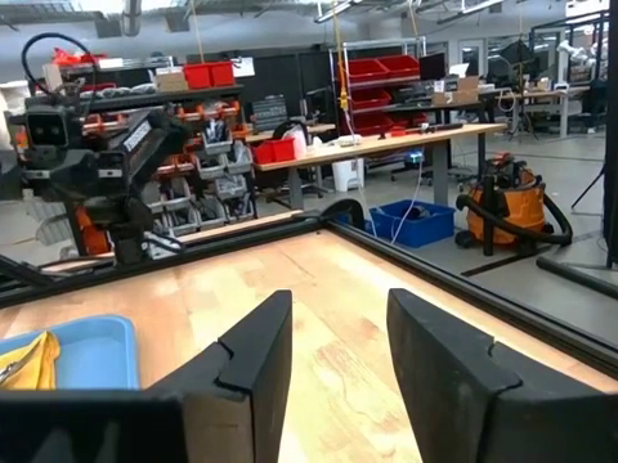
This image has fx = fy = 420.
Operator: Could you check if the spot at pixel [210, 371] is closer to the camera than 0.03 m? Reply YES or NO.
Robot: NO
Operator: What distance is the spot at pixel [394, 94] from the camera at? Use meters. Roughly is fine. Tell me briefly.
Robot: It's about 3.9 m away.
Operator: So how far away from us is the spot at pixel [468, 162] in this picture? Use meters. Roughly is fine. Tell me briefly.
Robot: Around 4.1 m.
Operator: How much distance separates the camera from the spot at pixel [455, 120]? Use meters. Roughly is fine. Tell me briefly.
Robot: About 3.7 m.
